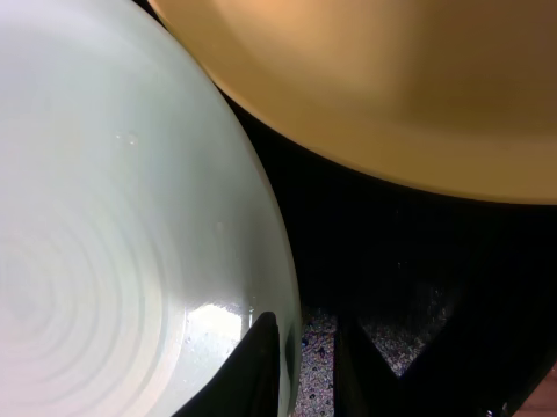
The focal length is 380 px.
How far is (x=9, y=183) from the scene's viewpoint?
0.388 ft

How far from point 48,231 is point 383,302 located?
0.10 metres

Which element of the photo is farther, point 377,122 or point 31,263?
point 31,263

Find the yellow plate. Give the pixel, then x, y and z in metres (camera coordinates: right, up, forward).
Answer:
[433,93], at (0.037, 0.028, 0.088)

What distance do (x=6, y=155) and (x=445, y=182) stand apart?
0.12 meters

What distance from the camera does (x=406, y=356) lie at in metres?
0.10

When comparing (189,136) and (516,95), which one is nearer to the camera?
(516,95)

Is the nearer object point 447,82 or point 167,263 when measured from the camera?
point 447,82

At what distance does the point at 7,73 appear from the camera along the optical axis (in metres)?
0.12

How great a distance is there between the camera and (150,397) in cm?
12.1

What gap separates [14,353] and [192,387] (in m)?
0.06

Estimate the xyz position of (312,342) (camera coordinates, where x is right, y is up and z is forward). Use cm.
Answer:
(1.0, -3.9, 11.0)

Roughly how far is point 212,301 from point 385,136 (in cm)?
6.7

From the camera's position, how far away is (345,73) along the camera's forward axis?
9.1 cm

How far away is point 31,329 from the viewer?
12.3 centimetres

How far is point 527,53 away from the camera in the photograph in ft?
0.27

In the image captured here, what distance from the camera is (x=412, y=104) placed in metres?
0.09

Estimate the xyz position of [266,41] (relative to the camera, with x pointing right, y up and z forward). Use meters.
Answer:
(-0.003, 0.041, 0.092)
